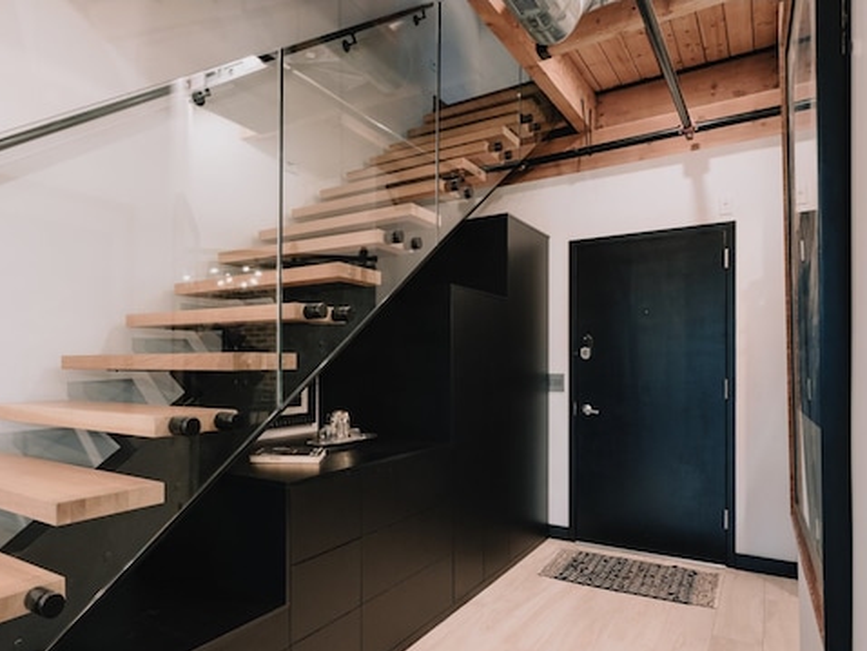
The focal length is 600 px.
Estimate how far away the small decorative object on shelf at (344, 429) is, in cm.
328.7
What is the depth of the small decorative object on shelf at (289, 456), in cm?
269.5
